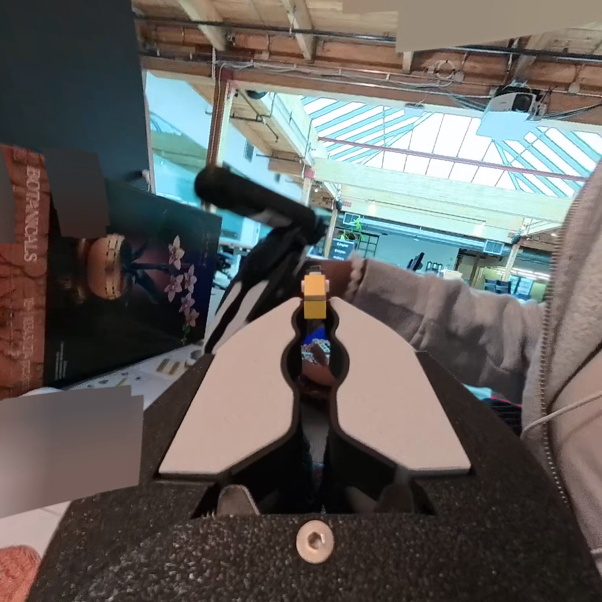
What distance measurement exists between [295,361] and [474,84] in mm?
4989

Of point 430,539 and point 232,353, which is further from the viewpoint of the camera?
point 232,353

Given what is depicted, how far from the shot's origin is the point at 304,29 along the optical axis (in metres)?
3.89

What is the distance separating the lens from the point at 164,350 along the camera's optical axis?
409 millimetres

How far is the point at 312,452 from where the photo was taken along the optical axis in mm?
261

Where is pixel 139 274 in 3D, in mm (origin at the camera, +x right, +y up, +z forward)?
(-170, 26, 343)

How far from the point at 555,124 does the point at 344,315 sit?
5.07m

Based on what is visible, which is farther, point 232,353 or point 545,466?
point 545,466

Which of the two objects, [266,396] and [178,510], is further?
[266,396]

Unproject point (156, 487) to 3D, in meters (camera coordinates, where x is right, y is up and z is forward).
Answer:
(-0.028, -0.037, 0.060)

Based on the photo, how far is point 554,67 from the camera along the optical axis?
11.617ft

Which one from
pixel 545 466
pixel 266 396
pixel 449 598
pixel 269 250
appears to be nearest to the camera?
pixel 449 598

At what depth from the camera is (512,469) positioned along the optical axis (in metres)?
0.06

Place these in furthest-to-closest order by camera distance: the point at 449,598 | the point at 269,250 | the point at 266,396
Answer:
the point at 269,250 → the point at 266,396 → the point at 449,598

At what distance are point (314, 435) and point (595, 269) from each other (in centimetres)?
25.7

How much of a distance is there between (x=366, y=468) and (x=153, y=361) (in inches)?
14.50

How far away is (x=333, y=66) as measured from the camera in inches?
167.71

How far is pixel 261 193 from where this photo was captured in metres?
0.28

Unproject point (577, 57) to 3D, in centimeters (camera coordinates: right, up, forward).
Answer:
(249.5, 217.6, 291.6)

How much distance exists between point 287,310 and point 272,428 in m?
0.05

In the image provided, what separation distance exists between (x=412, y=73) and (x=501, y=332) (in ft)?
15.78

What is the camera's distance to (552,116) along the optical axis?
11.770 feet

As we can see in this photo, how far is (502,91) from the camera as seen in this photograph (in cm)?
336.4
